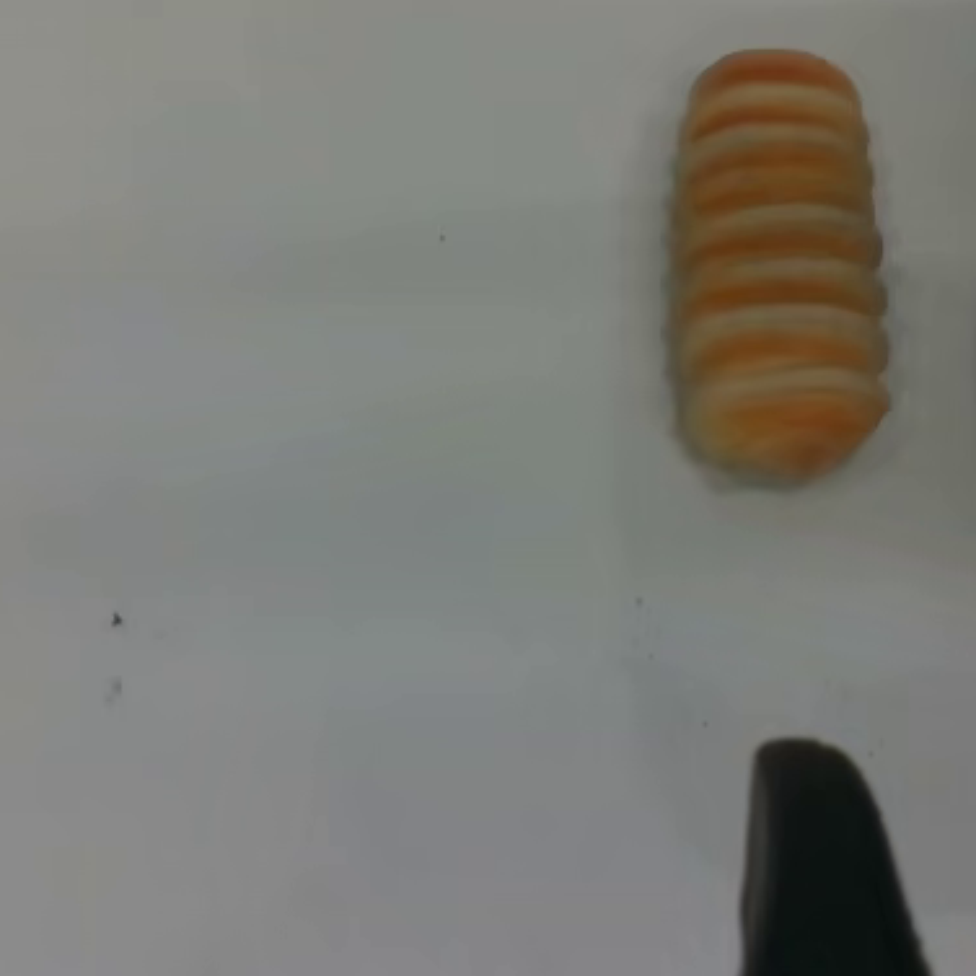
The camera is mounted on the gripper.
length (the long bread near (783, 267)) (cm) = 14.5
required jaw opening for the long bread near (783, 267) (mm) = 66
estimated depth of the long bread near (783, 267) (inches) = 18.9
